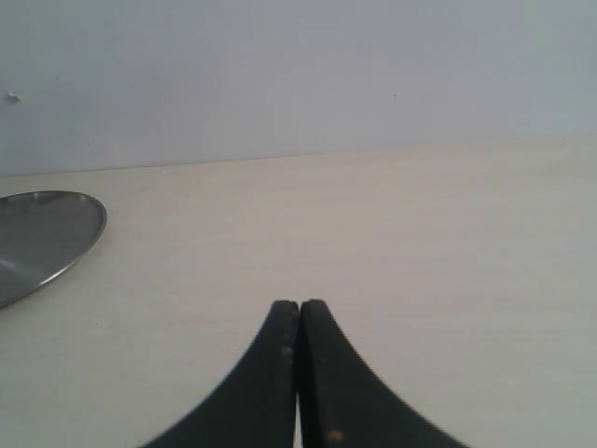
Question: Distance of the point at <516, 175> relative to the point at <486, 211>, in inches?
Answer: 4.1 in

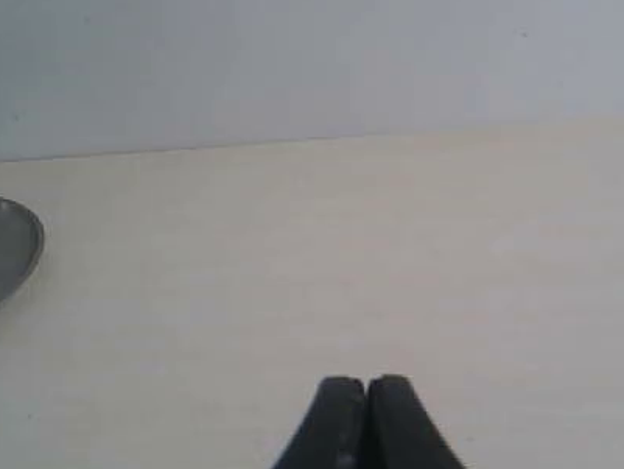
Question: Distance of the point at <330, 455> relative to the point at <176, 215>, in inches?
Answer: 21.5 in

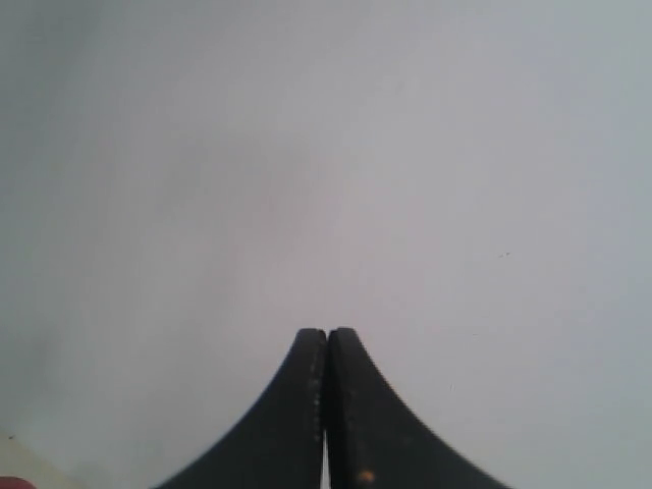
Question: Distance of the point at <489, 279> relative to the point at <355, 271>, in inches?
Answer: 7.1 in

